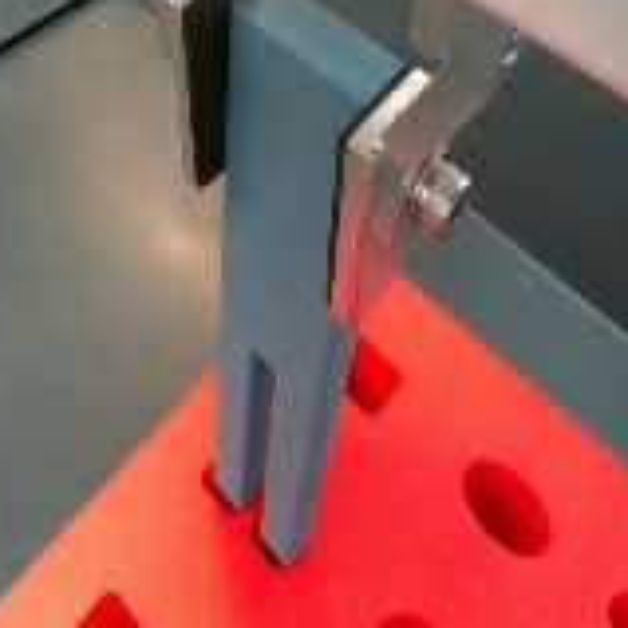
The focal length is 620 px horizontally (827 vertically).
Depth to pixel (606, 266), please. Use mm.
I'd say 367 millimetres.

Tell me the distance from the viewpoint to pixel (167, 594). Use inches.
The camera is 8.6 inches from pixel (167, 594).

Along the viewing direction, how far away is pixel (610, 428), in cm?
Around 33.8 centimetres.

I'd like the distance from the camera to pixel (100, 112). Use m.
The depth is 0.422 metres.

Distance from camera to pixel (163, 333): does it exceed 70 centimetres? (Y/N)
N

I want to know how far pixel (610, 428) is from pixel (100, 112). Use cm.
About 35.0 centimetres apart.

